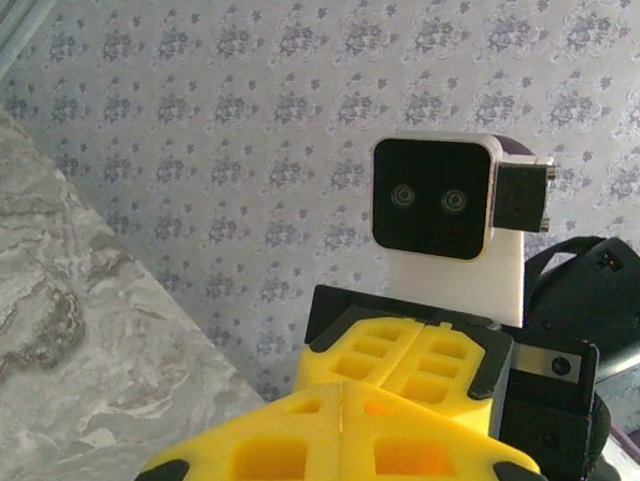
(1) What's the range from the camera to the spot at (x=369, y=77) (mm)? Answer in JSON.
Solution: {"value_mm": 604}
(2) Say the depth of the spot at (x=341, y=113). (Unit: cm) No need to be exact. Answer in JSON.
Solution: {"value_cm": 62}
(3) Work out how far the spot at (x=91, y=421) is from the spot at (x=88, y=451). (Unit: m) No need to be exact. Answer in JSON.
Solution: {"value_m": 0.03}
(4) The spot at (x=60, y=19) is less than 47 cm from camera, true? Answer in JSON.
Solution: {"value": false}
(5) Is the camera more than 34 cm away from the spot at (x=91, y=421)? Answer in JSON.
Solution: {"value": true}
